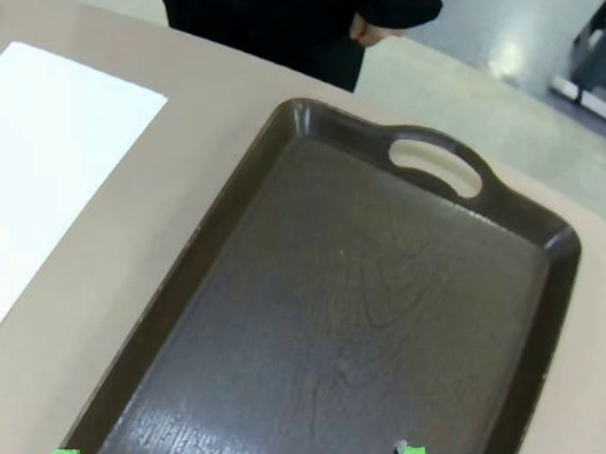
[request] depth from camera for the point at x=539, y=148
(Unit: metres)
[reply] about 1.715 m
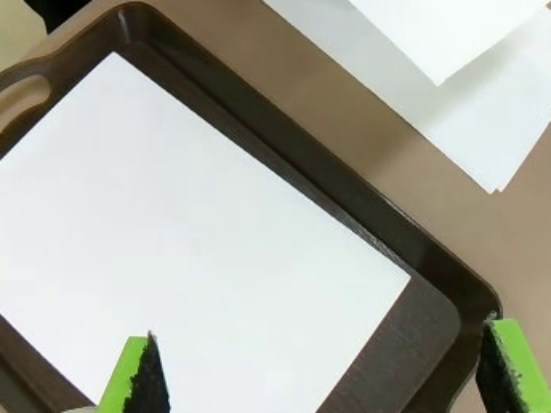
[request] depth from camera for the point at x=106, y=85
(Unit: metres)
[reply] about 0.443 m
